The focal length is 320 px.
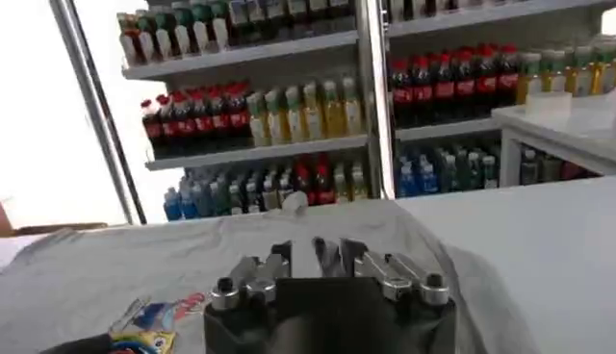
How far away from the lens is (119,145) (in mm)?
1175

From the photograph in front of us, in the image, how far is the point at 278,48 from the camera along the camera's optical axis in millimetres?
1112

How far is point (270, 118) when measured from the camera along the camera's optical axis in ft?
3.88

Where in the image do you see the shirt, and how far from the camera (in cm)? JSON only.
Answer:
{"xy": [192, 260], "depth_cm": 37.5}

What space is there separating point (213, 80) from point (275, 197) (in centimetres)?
64.8

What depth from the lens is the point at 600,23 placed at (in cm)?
129.6

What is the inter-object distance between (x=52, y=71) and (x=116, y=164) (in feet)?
2.10

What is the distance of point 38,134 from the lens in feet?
6.60

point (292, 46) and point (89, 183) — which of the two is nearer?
point (292, 46)

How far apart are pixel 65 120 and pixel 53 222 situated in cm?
76.1

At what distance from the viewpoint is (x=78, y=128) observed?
197.1 centimetres

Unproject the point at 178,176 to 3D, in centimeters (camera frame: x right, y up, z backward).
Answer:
(-83.7, 4.2, -199.8)

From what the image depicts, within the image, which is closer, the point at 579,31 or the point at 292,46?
the point at 292,46

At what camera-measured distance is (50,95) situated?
1.93 metres

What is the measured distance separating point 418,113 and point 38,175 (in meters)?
2.42

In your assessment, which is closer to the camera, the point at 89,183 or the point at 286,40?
the point at 286,40

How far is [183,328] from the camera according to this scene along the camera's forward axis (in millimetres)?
269

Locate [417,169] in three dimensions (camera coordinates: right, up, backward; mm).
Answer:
(404, 51, -1218)
